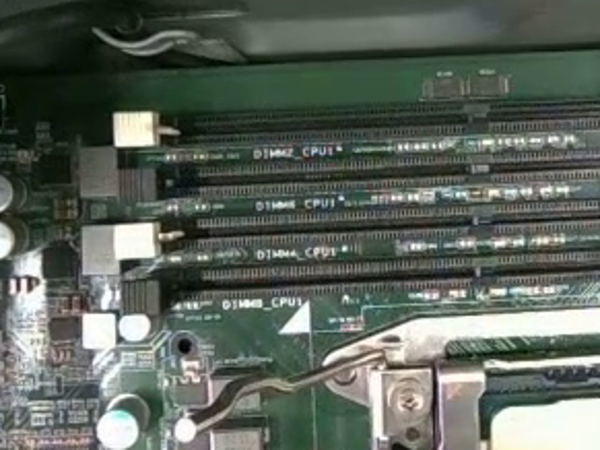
[INFO] depth to point (77, 292): 0.17 meters
[INFO] point (557, 337) depth (from camera): 0.16 meters
[INFO] point (102, 93) depth estimate: 0.17 meters
[INFO] depth reading for point (215, 362): 0.17 meters
[INFO] depth at point (198, 281): 0.17 meters
[INFO] line length point (153, 294) to point (421, 413): 0.06 meters
